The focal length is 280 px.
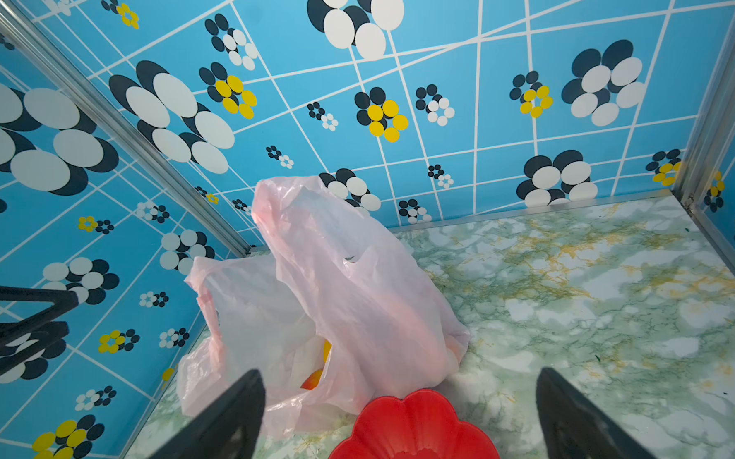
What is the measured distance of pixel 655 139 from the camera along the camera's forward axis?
471 millimetres

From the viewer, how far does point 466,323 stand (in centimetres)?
49.5

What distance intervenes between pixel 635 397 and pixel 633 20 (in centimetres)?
50.6

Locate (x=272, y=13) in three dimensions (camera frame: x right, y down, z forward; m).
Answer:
(-0.164, -0.354, 0.501)

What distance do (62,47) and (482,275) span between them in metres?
0.99

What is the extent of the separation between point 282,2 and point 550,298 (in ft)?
2.19

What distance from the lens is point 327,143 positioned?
2.144ft

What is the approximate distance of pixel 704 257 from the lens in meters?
0.40

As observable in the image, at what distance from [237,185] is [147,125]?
0.23 meters

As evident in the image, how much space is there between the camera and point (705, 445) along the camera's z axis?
0.28 meters

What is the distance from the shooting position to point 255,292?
356 millimetres

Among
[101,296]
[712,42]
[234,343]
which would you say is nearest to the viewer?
[234,343]

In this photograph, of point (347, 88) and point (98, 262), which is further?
point (98, 262)

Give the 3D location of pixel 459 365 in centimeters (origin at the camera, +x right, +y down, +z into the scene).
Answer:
(15.8, 21.4, 45.5)

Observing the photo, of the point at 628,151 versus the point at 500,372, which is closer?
the point at 500,372

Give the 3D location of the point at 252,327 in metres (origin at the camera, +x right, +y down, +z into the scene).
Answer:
(-0.139, 0.114, 0.359)

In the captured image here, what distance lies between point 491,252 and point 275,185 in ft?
1.62

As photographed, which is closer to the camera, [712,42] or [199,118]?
[712,42]

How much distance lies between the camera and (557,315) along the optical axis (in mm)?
438

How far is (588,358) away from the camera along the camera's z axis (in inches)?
15.14

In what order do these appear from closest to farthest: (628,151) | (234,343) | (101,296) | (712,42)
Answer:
1. (234,343)
2. (712,42)
3. (628,151)
4. (101,296)

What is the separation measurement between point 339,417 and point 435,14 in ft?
2.03

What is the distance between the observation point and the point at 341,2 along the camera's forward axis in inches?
18.29
